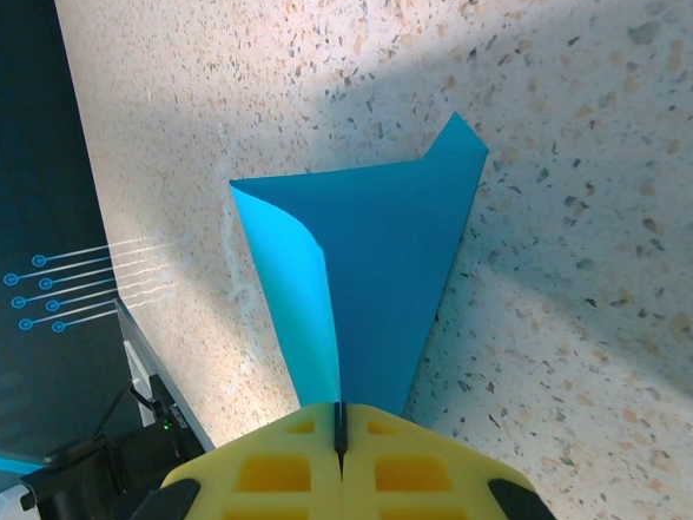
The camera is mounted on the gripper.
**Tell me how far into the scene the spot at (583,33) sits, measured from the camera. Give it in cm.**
8.5 cm

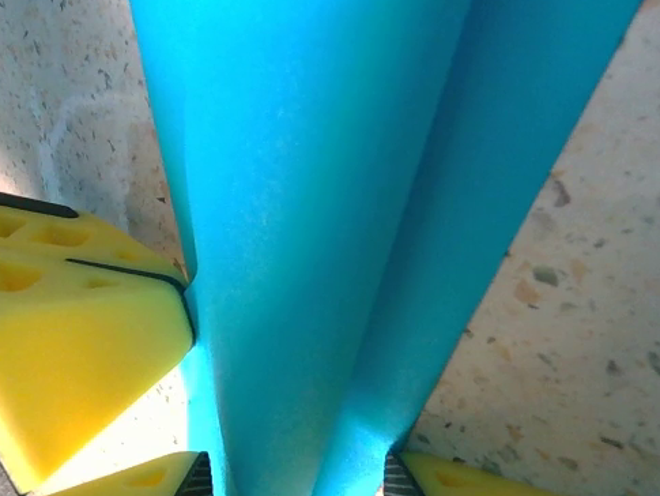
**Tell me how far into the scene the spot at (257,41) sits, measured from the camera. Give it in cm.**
7.4 cm

